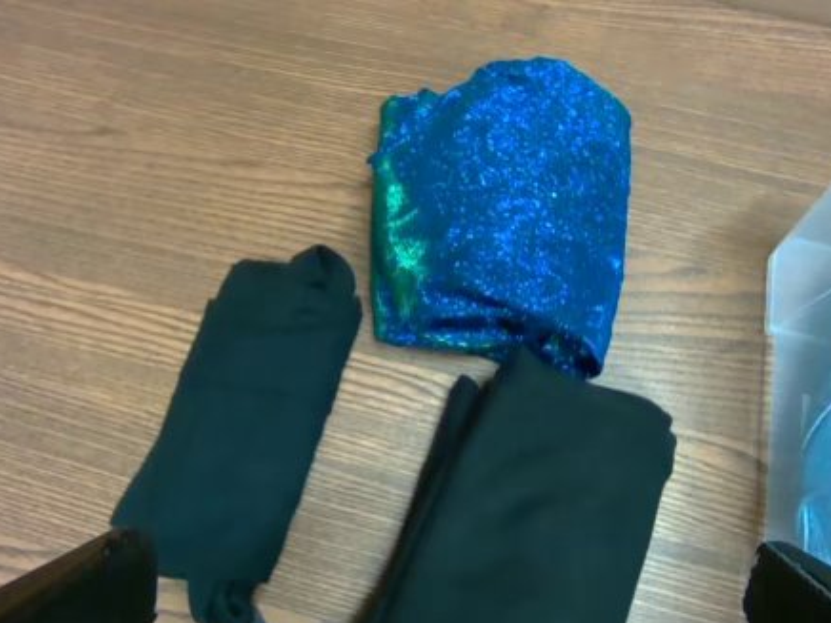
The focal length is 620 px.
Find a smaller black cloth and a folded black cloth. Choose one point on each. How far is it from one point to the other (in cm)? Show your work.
Smaller black cloth: pixel (250, 429), depth ≈ 36.4 cm
Folded black cloth: pixel (526, 515), depth ≈ 33.1 cm
Gap across the image ≈ 16.4 cm
Depth gap = 36.4 - 33.1 = 3.3 cm
Total distance = √(gap across the image² + depth gap²) = √(16.4² + 3.3²) = 16.7 cm
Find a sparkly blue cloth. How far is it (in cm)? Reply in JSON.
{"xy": [504, 200], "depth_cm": 36.7}
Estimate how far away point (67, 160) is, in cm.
44.6
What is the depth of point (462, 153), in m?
0.377
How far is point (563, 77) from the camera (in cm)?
41.4
